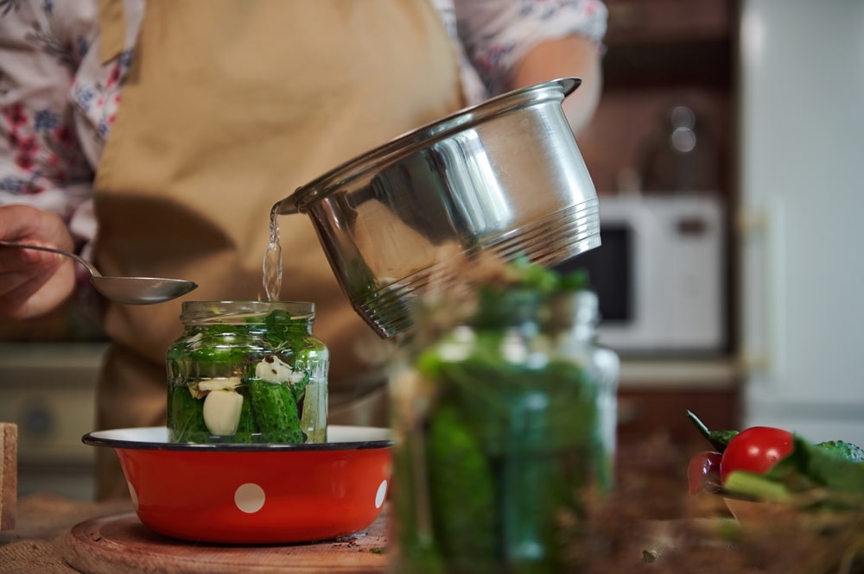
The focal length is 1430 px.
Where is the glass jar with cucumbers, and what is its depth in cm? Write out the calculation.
Pixel: (247, 374)
Endpoints: (168, 375), (327, 374)
Size in pixels = √((327 - 168)² + (375 - 374)²) = 159 px
Real size ≈ 9.6 cm
Distance from the camera = focal length · real size / size in pixels = 1430 · 9.6 / 159 = 86.3 cm
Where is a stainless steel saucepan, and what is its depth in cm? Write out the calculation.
Pixel: (453, 199)
Endpoints: (326, 251), (577, 150)
Size in pixels = √((577 - 326)² + (251 - 150)²) = 271 px
Real size ≈ 16.2 cm
Distance from the camera = focal length · real size / size in pixels = 1430 · 16.2 / 271 = 85.5 cm
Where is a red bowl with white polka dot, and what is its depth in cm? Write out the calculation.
Pixel: (254, 484)
Endpoints: (83, 440), (386, 487)
Size in pixels = √((386 - 83)² + (487 - 440)²) = 307 px
Real size ≈ 18.3 cm
Distance from the camera = focal length · real size / size in pixels = 1430 · 18.3 / 307 = 85.2 cm
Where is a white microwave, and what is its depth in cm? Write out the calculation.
Pixel: (659, 274)
Endpoints: (652, 196), (668, 351)
Size in pixels = √((668 - 652)² + (351 - 196)²) = 156 px
Real size ≈ 25.0 cm
Distance from the camera = focal length · real size / size in pixels = 1430 · 25.0 / 156 = 229.2 cm
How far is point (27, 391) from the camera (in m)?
2.239
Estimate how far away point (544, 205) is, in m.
0.860
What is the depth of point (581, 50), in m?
1.237
